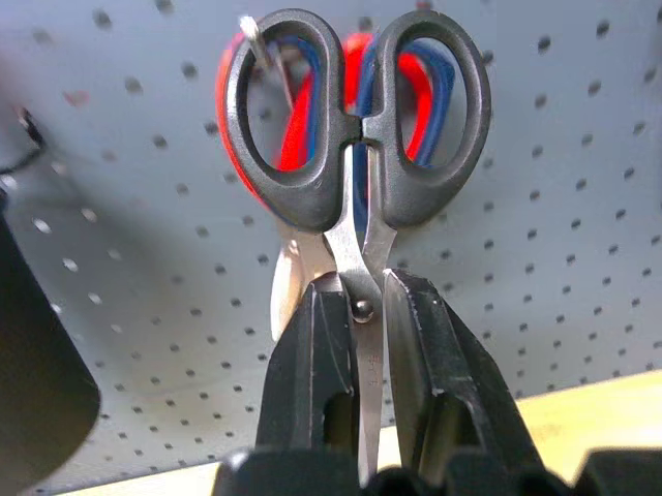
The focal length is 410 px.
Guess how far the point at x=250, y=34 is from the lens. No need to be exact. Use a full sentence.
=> Along the camera's viewing axis, the point at x=250, y=34 is 9 cm out.
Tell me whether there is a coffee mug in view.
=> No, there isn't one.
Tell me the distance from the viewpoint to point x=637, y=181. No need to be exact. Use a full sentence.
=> Point x=637, y=181 sits 22 cm from the camera.
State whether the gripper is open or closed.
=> The gripper is partly open, with its jaws on either side of the scissor blades.
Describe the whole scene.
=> Several pairs of scissors hang from a metal hook on a grey perforated board, with a black-handled pair in front of ones with red and blue handles. Dark gripper jaws reach up from the bottom on either side of the front pair's blades. A dark object is at the left edge, and a yellowish surface runs along the bottom.
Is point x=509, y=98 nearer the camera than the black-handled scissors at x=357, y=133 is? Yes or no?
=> no
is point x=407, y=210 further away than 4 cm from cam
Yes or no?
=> yes
